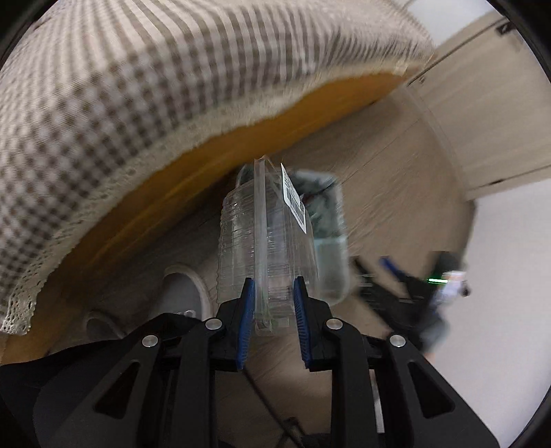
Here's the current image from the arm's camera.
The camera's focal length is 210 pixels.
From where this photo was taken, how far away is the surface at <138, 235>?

299 millimeters from the camera.

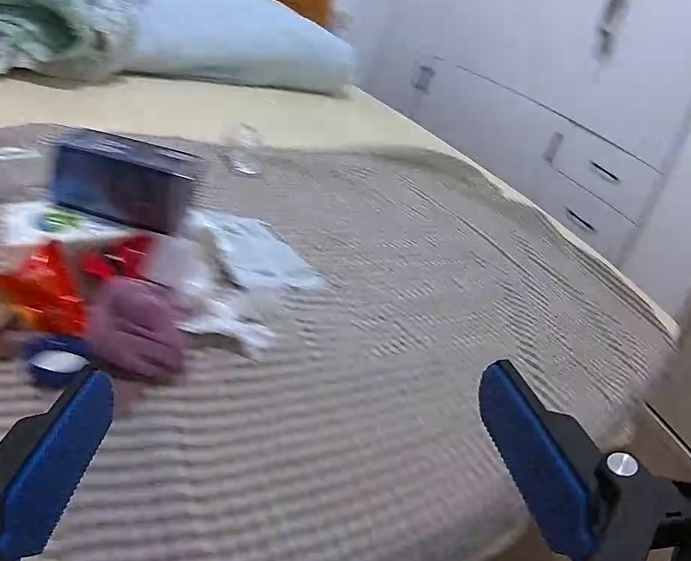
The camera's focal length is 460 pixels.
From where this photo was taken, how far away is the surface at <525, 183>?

1721 millimeters from the camera.

